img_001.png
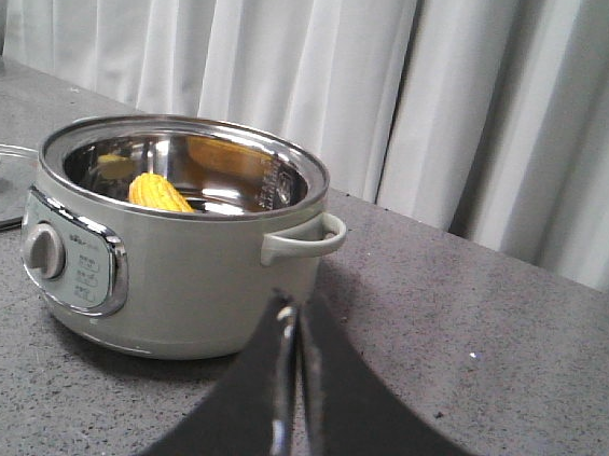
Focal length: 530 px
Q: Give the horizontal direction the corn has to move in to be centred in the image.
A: right
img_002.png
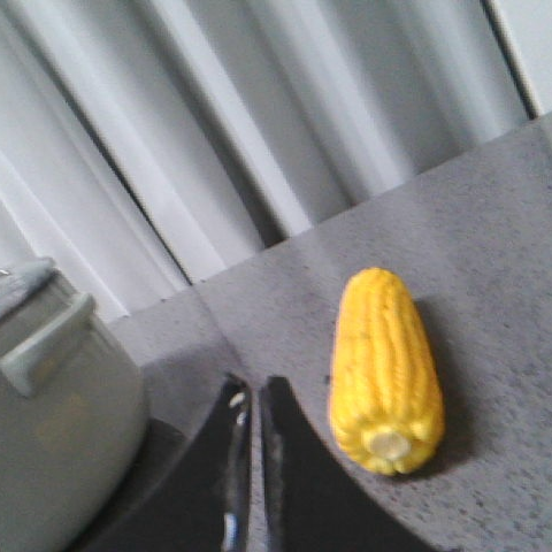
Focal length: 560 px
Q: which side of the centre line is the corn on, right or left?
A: right
